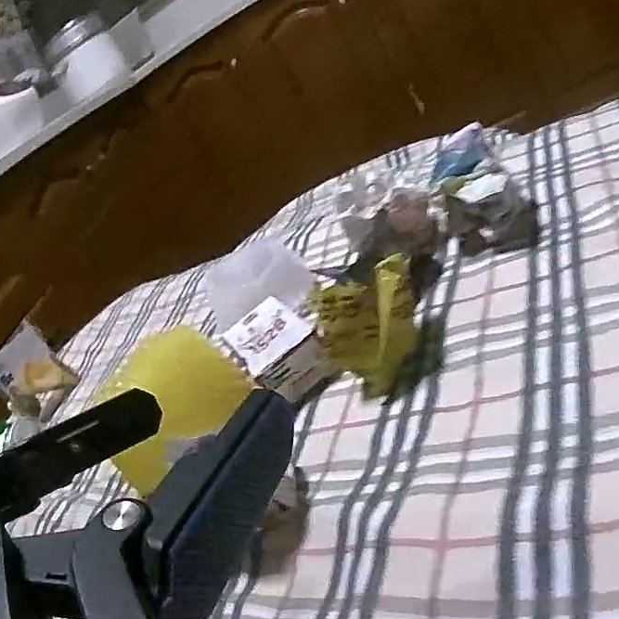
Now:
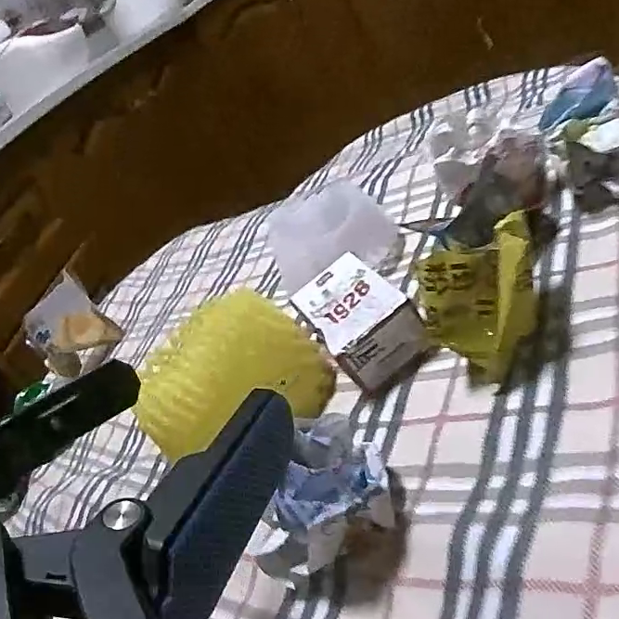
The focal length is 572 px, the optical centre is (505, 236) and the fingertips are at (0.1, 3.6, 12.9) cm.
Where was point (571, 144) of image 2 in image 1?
[448, 197]
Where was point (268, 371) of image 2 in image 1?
[206, 396]
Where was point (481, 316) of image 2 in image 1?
[368, 339]
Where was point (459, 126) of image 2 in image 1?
[359, 186]
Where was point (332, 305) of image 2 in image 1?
[255, 339]
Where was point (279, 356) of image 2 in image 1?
[215, 383]
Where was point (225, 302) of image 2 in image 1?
[170, 341]
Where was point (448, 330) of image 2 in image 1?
[341, 351]
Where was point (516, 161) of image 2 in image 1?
[407, 214]
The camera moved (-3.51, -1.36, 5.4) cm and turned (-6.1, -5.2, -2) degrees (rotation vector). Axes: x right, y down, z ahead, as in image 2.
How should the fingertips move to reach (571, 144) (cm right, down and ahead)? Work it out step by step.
Same point in image 1: (448, 197)
Lens distortion: small
Corrected for the turn = (448, 197) rotated by (6.1, 5.2, 2) degrees = (502, 134)
Disparity in x = 502 - 571 = -69 px
Pixels from centre = 502 - 505 = -3 px
Depth = (focal length · move right - pixels from centre · move ahead) / disparity = (572 · (-3.51) - (-3) · 5.4) / (-69) = (-2007.72 - (-16.2)) / (-69) = -1991.52 / (-69) = 28.9 cm
Right of the camera = (x - centre x) · depth / focal length = (571 - 505) · 28.9 / 572 = 3.3 cm
Down from the camera = (y - centre y) · depth / focal length = (144 - 236) · 28.9 / 572 = -4.6 cm
Offset = (right, down, depth) - fingertips = (3.3, -4.6, 28.9) - (0.1, 3.6, 12.9) = (3.2, -8.2, 16.0) cm
Between the fingers? no
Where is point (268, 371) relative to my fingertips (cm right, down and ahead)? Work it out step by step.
Same point in image 1: (206, 396)
Lens distortion: too large to triangulate
Depth by eye ≈ 25.8 cm
Right of the camera ≈ -11.6 cm
Down from the camera ≈ 6.7 cm
Offset = (right, down, depth) - fingertips = (-11.6, 6.7, 25.8) - (0.1, 3.6, 12.9) = (-11.7, 3.1, 12.9) cm
Between the fingers? no
